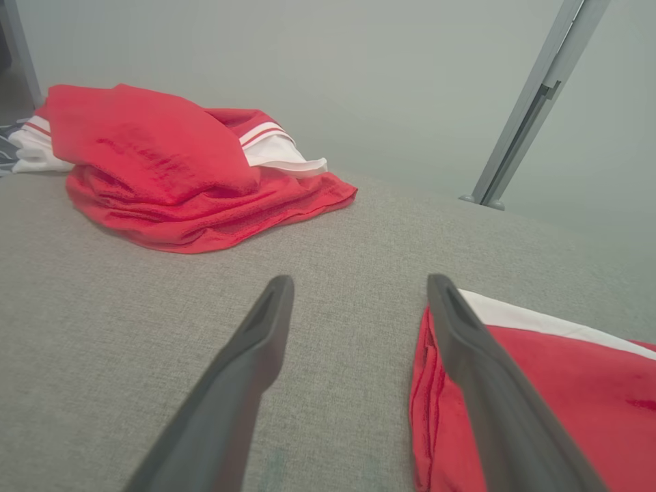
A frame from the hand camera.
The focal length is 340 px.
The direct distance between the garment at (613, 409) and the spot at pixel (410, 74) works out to 588 millimeters.
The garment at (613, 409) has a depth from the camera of 190 millimeters.
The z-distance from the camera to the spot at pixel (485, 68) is 571 millimeters.
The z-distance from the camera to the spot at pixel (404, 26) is 557 millimeters.
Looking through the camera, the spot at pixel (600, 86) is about 548 millimeters away.
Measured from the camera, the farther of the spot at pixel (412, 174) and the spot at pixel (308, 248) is the spot at pixel (412, 174).
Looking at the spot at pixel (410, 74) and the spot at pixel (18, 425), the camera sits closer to the spot at pixel (18, 425).
